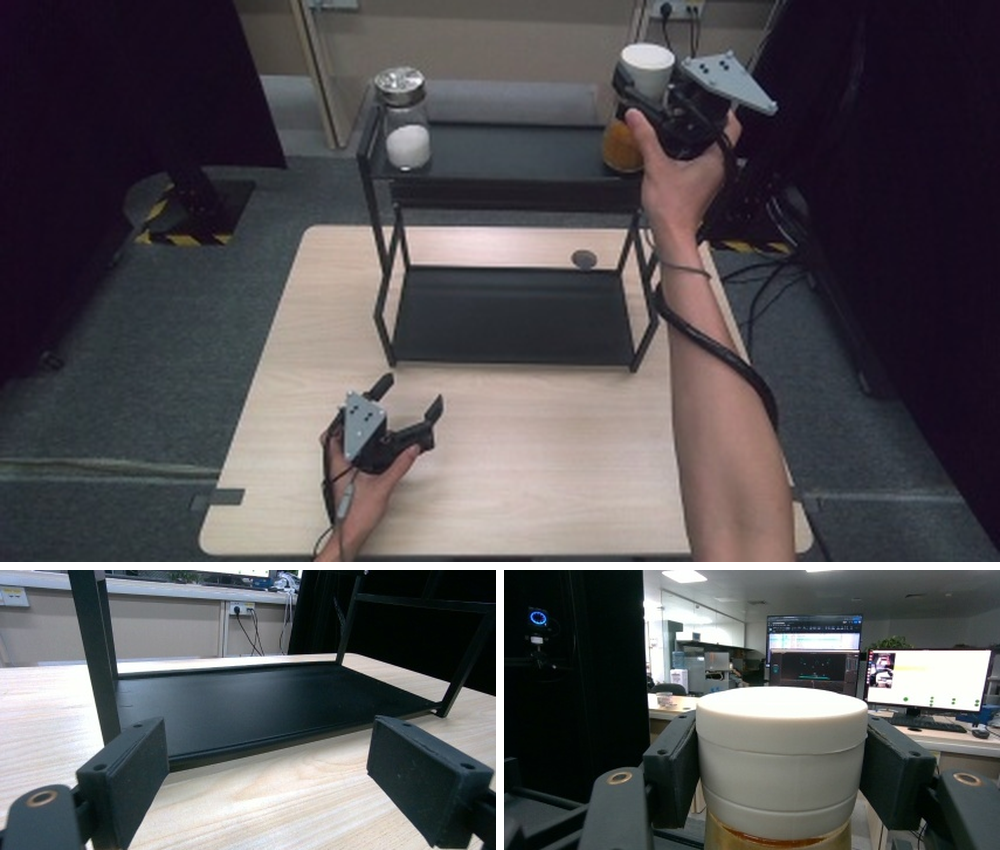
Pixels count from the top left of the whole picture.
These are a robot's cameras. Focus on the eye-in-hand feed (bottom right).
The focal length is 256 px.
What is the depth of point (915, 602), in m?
4.490
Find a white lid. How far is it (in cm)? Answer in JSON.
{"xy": [781, 745], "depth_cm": 6.6}
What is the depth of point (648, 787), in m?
0.070
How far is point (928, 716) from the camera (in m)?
1.597
